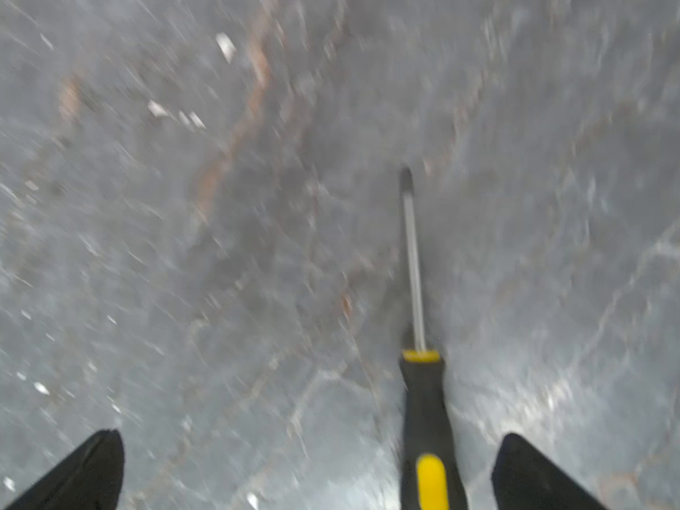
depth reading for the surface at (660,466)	16 cm
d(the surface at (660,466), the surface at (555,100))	14 cm
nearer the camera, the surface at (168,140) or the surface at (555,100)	The surface at (555,100)
